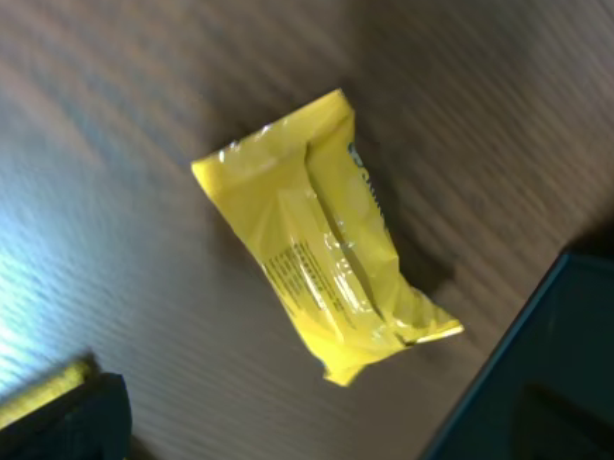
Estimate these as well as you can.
**Need to align with the yellow Apollo snack packet at pixel (286, 183): what's my horizontal and vertical correction in mm? Answer in a sentence.**
In the wrist camera view, aligning the jaws with the yellow Apollo snack packet at pixel (286, 183) takes a move of 10 millimeters left and 19 millimeters up.

**How far forward is the yellow Apollo snack packet at pixel (286, 183), measured from the fingertips along where the gripper points in mm? Answer in a sentence.**
The remaining forward travel before the fingers are even with the yellow Apollo snack packet at pixel (286, 183) is 81 millimeters.

